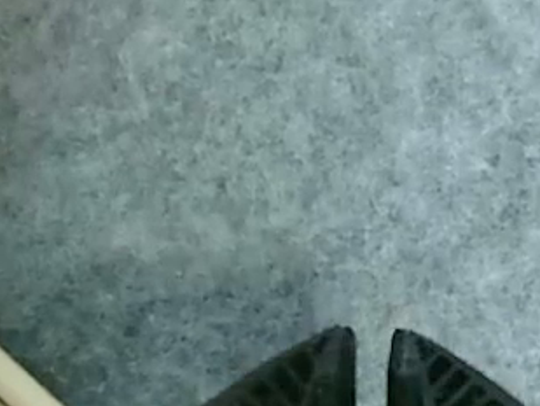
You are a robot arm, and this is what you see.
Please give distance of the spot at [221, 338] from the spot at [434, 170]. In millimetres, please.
It comes to 49 millimetres.
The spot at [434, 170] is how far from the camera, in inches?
Its depth is about 5.6 inches.
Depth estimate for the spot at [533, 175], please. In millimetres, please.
Looks like 140 millimetres.
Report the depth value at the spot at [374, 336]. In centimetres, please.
It's roughly 14.2 centimetres from the lens.
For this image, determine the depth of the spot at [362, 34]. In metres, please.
Looks like 0.146 metres.
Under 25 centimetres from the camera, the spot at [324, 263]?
yep
